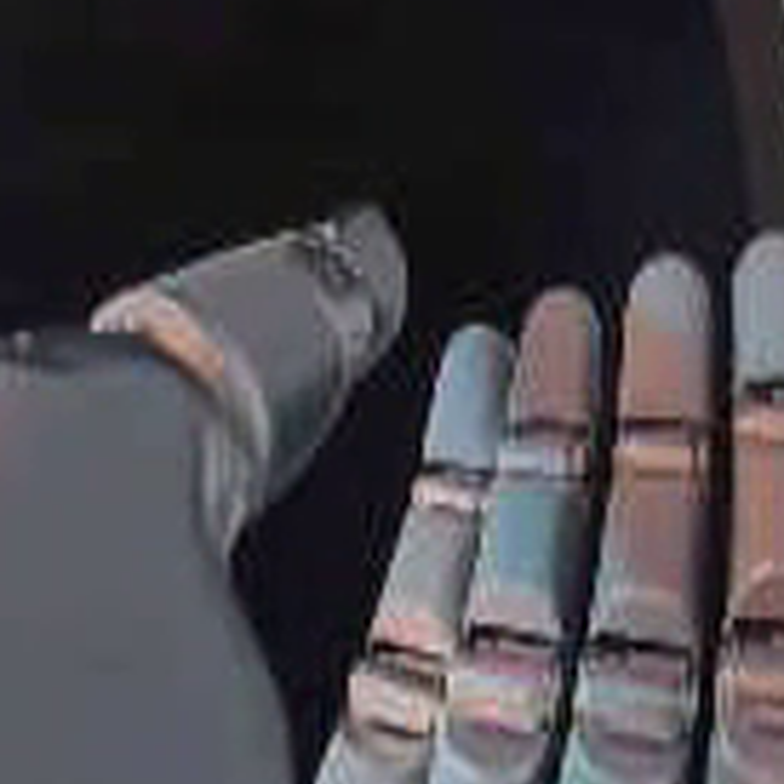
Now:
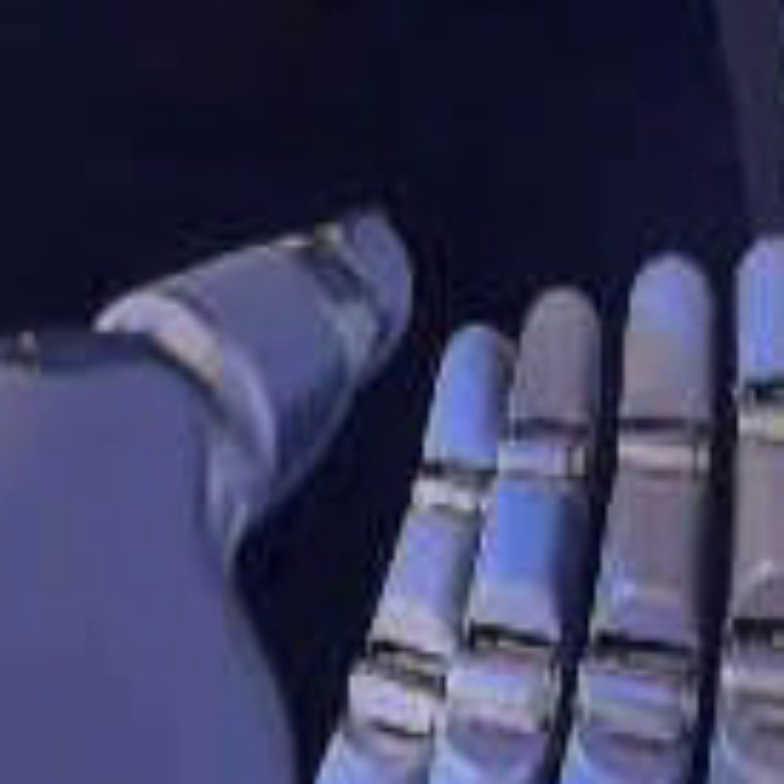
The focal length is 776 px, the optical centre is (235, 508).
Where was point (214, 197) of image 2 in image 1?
[207, 160]
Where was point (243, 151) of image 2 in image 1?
[234, 113]
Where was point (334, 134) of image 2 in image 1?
[325, 92]
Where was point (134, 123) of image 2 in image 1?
[124, 91]
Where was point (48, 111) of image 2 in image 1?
[37, 85]
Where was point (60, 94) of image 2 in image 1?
[48, 67]
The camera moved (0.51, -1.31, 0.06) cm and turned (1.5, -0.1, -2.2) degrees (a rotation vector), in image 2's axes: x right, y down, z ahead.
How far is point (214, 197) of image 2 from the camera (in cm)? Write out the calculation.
Same point in image 1: (207, 160)
Lens distortion: too large to triangulate
Depth by eye ≈ 91.7 cm
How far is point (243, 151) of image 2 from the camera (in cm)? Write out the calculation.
Same point in image 1: (234, 113)
Lens distortion: too large to triangulate
Depth by eye ≈ 92.6 cm
